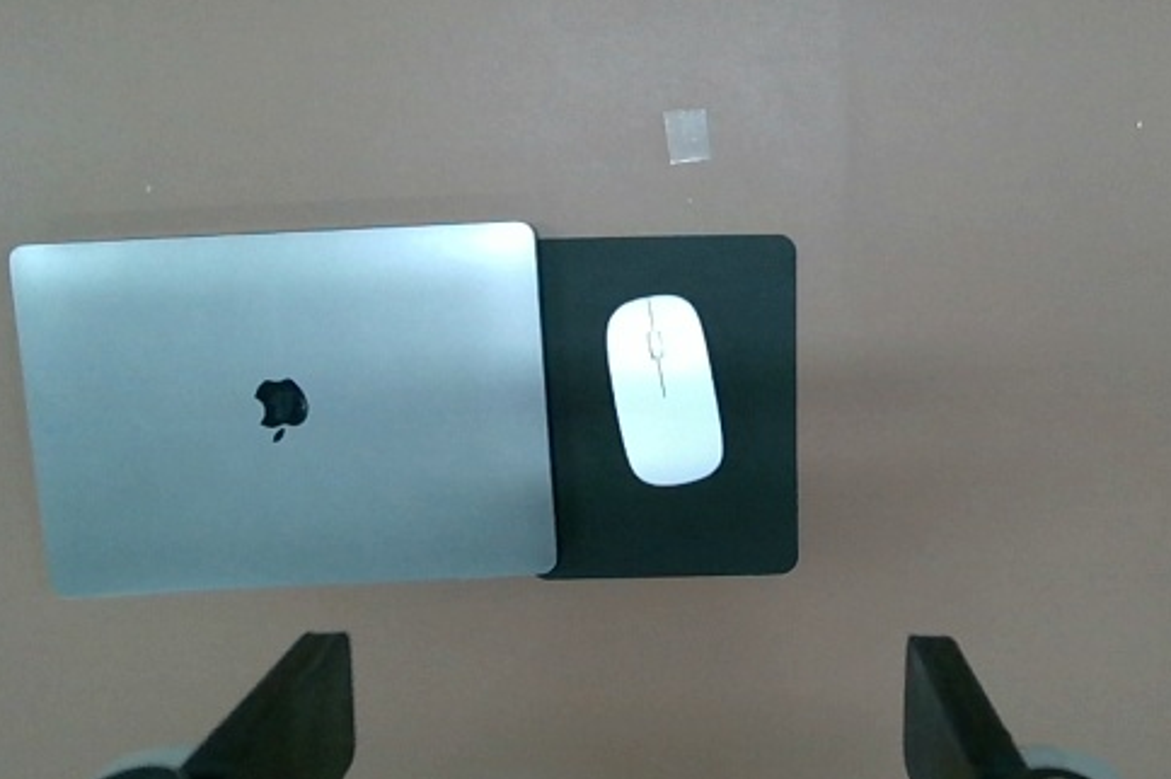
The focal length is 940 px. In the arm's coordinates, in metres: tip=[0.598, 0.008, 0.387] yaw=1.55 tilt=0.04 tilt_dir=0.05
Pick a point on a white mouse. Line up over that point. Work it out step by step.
White mouse: at (659, 354)
Spot straight below the gripper: (670, 323)
Offset right in the picture ≈ -0.007 m
Offset up in the picture ≈ -0.016 m
Picture right, in the arm's axes = (cos(yaw), sin(yaw)) = (cos(1.55), sin(1.55)) = (0.021, 1.000)
Picture up, in the arm's axes = (-sin(yaw), cos(yaw)) = (-1.000, 0.021)
Move = offset right × picture right + offset up × picture up = -0.007 × (0.021, 1.000) + (-0.016) × (-1.000, 0.021) = (0.016, -0.007) m
Goal = tip + move = (0.598, 0.008) + (0.016, -0.007) = (0.614, 0.001) m
Distance to move = √(0.016² + (-0.007)²) = 0.017 m
Already lined up (within 0.02 m)? 0.017 < 0.02, so yes
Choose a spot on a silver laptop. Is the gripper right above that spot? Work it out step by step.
Silver laptop: at (281, 407)
Spot straight below the gripper: (670, 323)
Offset right in the picture ≈ -0.227 m
Offset up in the picture ≈ -0.045 m
Picture right, in the arm's axes = (cos(yaw), sin(yaw)) = (cos(1.55), sin(1.55)) = (0.021, 1.000)
Picture up, in the arm's axes = (-sin(yaw), cos(yaw)) = (-1.000, 0.021)
Move = offset right × picture right + offset up × picture up = -0.227 × (0.021, 1.000) + (-0.045) × (-1.000, 0.021) = (0.040, -0.228) m
Goal = tip + move = (0.598, 0.008) + (0.040, -0.228) = (0.638, -0.220) m
Distance to move = √(0.040² + (-0.228)²) = 0.231 m
Lined up (within 0.02 m)? 0.231 ≥ 0.02, so no
